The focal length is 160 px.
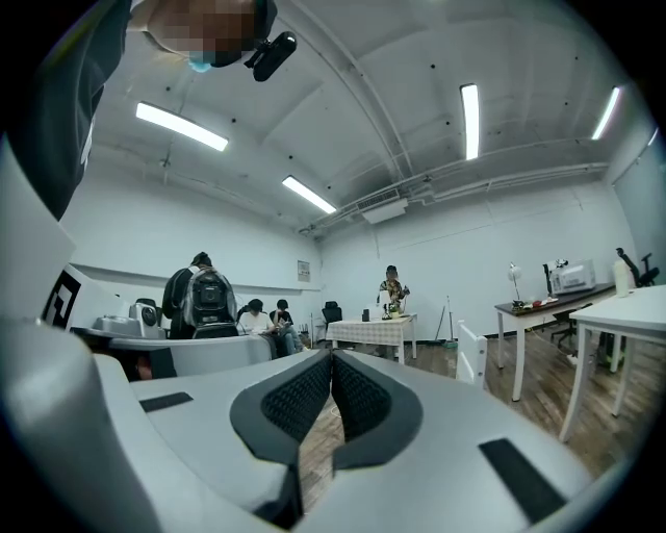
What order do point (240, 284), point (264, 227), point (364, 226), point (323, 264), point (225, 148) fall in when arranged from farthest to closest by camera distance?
point (323, 264), point (364, 226), point (264, 227), point (240, 284), point (225, 148)

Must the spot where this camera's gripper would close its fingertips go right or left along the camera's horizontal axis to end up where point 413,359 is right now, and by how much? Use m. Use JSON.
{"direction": "right", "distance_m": 1.299}

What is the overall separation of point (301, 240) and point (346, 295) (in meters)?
1.889

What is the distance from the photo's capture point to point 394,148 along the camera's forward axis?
7.505 feet

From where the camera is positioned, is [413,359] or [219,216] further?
[219,216]

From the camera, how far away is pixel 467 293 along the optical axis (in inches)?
94.25

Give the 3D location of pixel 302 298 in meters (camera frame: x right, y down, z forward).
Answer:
(-0.767, 0.733, 3.886)

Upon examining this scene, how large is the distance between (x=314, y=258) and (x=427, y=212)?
10.281 ft

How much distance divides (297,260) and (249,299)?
1549 mm

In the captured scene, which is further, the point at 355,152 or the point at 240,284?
the point at 240,284

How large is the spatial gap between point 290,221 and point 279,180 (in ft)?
3.767

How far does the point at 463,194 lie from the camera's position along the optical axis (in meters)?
2.258

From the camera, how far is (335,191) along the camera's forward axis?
10.567 feet

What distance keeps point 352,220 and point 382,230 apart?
847 millimetres

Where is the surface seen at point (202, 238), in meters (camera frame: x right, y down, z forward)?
(-2.264, -0.534, 2.228)

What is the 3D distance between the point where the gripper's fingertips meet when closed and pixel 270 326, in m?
2.748

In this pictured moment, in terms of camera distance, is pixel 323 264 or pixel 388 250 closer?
pixel 388 250

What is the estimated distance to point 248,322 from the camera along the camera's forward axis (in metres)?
2.285

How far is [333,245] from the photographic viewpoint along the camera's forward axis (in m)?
4.478

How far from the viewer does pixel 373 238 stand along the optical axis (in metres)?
3.764

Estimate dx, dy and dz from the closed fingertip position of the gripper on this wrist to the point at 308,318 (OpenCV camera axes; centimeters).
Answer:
(-61.0, 120.2, 379.4)

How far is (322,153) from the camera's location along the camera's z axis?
2.287 m

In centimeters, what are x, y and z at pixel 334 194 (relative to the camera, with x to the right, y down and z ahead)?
(4.8, -170.7, 332.0)

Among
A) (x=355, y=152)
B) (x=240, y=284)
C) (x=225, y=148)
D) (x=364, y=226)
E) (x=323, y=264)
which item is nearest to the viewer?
(x=225, y=148)

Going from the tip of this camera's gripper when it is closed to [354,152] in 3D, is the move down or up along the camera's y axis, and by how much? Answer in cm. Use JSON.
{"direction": "up", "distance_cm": 209.0}

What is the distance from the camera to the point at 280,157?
2225 mm

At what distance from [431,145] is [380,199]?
1.483 m
